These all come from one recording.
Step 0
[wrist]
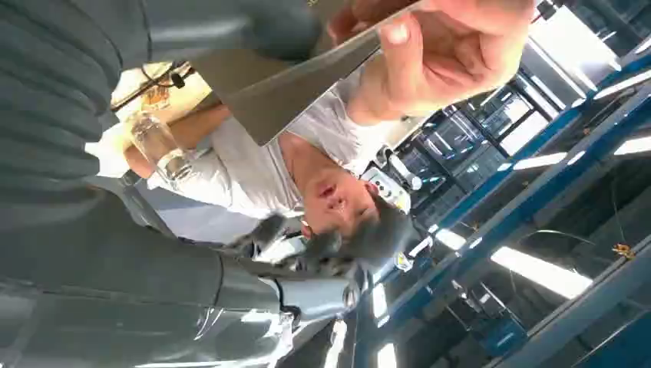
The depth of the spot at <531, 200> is 363.0 cm.
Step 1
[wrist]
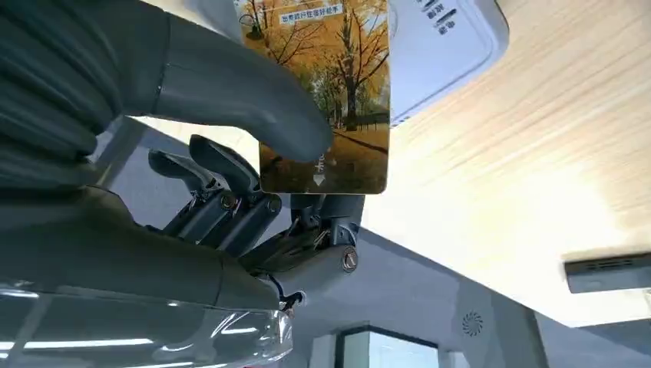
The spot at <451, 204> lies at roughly 27.0 cm from the camera.
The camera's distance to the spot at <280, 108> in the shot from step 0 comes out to 41.2 cm.
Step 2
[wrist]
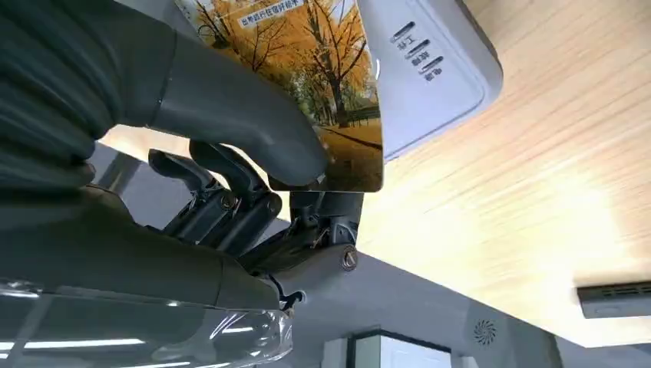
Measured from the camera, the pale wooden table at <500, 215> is 23.4 cm away.
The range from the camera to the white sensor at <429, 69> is 11.7 cm.
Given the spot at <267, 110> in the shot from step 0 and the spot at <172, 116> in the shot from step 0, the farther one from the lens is the spot at <172, 116> in the shot from step 0.
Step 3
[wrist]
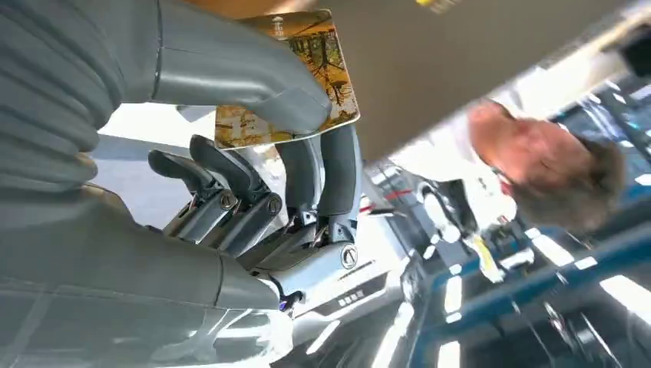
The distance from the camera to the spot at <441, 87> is 33.3 cm.
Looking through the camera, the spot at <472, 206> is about 188.5 cm away.
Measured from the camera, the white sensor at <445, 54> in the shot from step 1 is 13.7 cm away.
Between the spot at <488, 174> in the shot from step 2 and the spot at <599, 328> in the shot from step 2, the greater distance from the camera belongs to the spot at <599, 328> in the shot from step 2.
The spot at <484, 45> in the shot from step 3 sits 32.3 cm from the camera.
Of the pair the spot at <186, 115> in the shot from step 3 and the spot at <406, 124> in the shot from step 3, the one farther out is the spot at <186, 115> in the shot from step 3.
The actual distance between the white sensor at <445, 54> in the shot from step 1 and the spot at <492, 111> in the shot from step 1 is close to 7.6 cm.
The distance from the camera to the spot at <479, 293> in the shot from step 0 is 213.3 cm.
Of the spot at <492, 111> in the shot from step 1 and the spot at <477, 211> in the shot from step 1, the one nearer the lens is the spot at <492, 111> in the shot from step 1.
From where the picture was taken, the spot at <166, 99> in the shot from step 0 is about 59.6 cm away.
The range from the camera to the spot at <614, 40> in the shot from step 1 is 15.5 cm.
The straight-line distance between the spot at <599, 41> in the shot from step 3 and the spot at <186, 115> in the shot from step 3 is 266.3 cm.
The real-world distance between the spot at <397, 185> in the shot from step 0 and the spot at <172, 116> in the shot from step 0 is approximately 168.3 cm.
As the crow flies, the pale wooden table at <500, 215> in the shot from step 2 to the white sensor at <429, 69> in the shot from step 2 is 15.8 cm.
